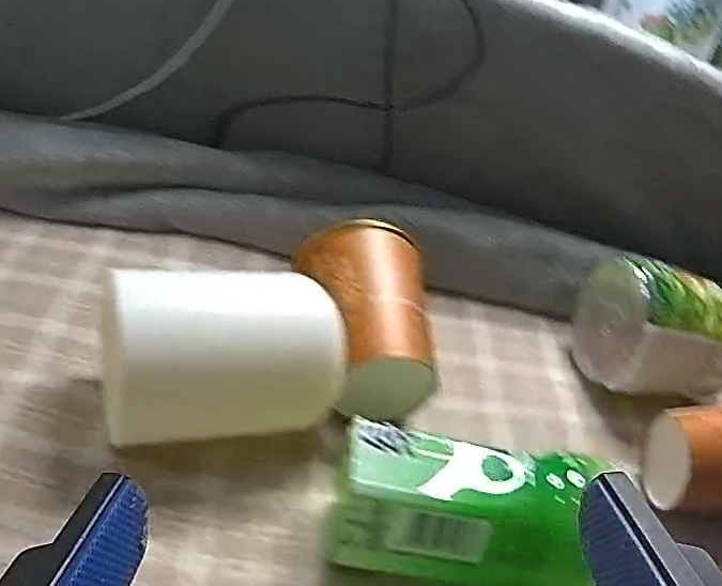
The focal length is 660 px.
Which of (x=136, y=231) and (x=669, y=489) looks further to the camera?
(x=136, y=231)

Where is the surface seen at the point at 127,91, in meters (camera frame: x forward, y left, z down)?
(0.404, 0.155, -0.134)

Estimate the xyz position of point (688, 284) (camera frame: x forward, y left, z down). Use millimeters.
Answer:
(370, -201, -6)

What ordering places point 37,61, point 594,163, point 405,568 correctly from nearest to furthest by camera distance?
point 405,568
point 37,61
point 594,163

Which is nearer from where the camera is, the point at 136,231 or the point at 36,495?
the point at 36,495

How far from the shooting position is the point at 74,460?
251 millimetres

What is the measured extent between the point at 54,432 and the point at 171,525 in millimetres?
68

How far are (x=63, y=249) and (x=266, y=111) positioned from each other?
157 millimetres

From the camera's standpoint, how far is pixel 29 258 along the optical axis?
0.349m

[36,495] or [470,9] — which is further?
[470,9]

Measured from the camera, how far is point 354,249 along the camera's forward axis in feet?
1.092

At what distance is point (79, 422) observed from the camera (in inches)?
10.59

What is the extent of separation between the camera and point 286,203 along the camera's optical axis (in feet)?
1.367

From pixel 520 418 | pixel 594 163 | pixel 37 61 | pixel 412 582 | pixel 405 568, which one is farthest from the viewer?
pixel 594 163

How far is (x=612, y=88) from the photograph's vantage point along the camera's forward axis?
411 millimetres

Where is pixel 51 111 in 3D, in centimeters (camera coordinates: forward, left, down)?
(40.9, 21.4, -12.6)

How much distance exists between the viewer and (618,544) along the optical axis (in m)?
0.095

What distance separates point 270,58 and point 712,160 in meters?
0.330

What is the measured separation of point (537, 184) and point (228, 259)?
219mm

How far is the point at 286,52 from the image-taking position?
39.6cm

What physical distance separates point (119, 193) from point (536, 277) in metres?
0.281

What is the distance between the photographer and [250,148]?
43.2 centimetres

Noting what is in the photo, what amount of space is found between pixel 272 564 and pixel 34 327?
0.171 metres
